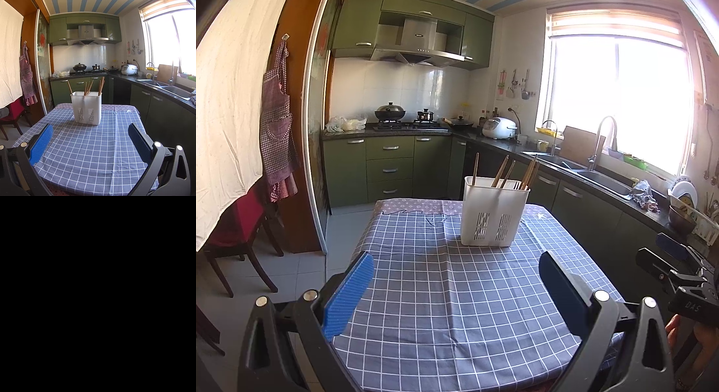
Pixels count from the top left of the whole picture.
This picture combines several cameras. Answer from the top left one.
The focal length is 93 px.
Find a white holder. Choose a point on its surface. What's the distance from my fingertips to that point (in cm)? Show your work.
Where the fingertips would meet: pixel (90, 125), depth ≈ 12.9 cm
White holder: pixel (86, 109), depth ≈ 43.7 cm
Ahead = object depth − fingertip depth = 43.7 − 12.9 = 30.8 cm
Right of the fingertips ≈ -1.5 cm
Down from the fingertips ≈ 0.9 cm
Straight-line distance = √(ahead² + right² + down²) = √(30.8² + (-1.5)² + 0.9²) = 30.8 cm
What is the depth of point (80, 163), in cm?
25.7
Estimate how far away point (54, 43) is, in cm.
179.0
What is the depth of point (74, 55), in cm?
219.3
